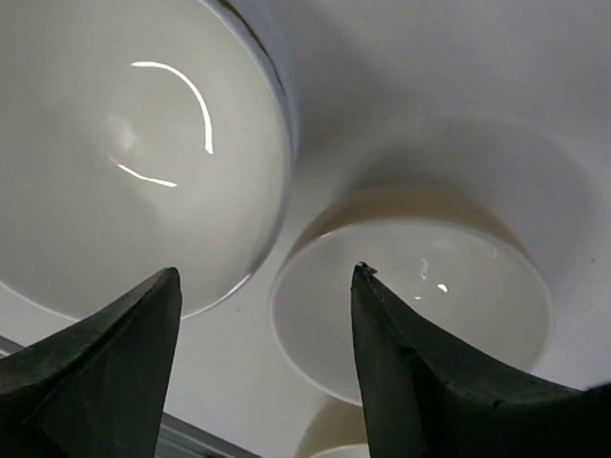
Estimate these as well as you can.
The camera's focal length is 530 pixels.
Of the spot at pixel <587, 200> and the spot at pixel <51, 349>, the one sitting further away is the spot at pixel <587, 200>.
A string stretched from the spot at pixel <98, 229> to the spot at pixel <603, 274> would measure 23.8 centimetres.
The depth of the spot at pixel <543, 81> is 21.2 centimetres.
The spot at pixel <575, 192> and the spot at pixel <543, 81> are 5.8 centimetres apart.
Between the spot at pixel <575, 192> and the spot at pixel <567, 31>, the one closer to the camera is the spot at pixel <567, 31>.
From where the picture was taken, the spot at pixel <98, 229> is about 21.0 centimetres away.
